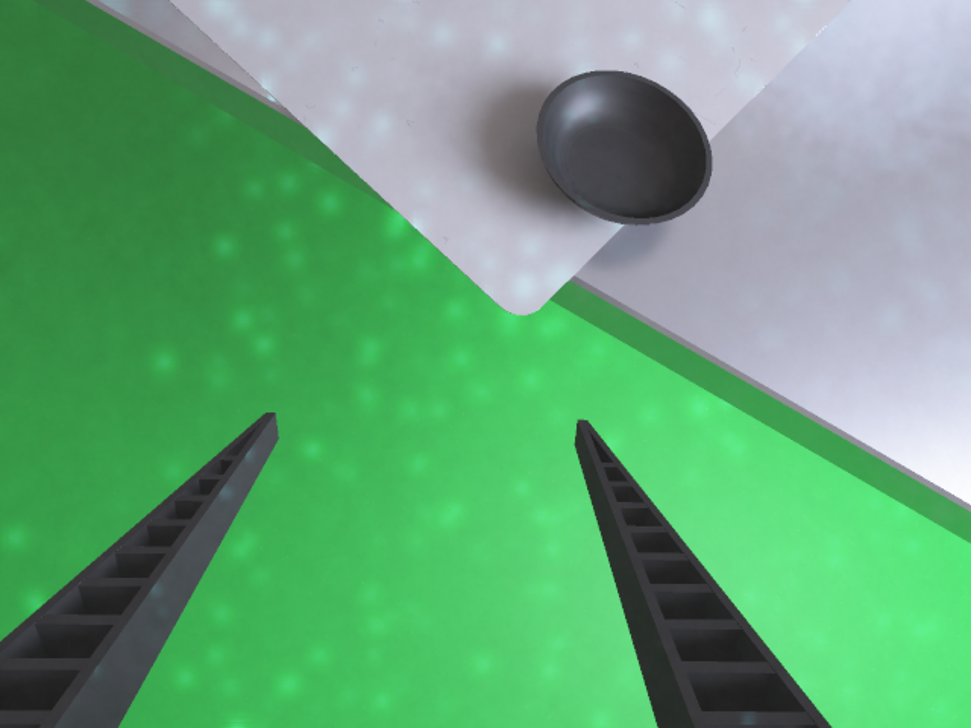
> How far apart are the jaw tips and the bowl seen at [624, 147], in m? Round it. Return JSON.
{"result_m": 0.19}
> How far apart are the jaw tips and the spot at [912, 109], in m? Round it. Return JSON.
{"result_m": 0.35}
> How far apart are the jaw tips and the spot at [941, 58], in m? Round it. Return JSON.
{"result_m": 0.40}
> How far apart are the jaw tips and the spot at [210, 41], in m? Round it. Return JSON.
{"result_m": 0.23}
